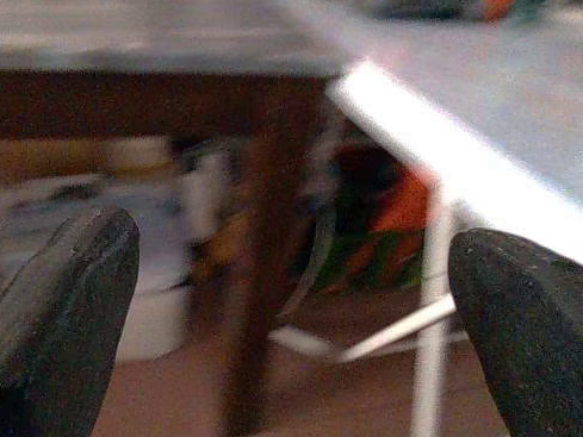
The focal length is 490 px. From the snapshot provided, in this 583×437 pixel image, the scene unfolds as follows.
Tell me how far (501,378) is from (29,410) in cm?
7.3

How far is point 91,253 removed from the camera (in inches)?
2.98

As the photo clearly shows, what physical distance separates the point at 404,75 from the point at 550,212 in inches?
7.67

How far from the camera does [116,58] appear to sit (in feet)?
1.207

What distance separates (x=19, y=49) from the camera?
342 millimetres

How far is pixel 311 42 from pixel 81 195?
63.5cm

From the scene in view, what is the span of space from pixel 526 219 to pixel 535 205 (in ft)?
0.033

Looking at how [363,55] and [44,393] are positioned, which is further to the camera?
[363,55]

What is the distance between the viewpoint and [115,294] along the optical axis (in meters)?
0.085

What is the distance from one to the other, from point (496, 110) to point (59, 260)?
35.0 centimetres

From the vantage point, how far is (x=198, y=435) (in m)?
0.869

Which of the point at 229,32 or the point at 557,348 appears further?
the point at 229,32

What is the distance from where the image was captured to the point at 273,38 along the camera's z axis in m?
0.442

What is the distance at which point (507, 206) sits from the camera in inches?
9.98

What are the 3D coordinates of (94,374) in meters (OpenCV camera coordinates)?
(-0.032, 0.025, 0.076)

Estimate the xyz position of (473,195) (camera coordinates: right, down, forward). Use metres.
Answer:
(0.099, -0.012, 0.269)

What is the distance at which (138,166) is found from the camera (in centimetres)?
97.7

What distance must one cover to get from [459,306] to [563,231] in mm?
168

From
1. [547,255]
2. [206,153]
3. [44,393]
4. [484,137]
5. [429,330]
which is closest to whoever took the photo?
[44,393]

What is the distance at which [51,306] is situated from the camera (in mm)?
63

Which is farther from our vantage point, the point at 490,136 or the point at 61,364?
the point at 490,136

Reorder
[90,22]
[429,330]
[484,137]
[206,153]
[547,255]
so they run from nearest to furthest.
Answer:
1. [547,255]
2. [484,137]
3. [90,22]
4. [429,330]
5. [206,153]

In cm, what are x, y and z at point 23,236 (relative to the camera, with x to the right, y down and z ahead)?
(-47.5, 3.2, 82.7)
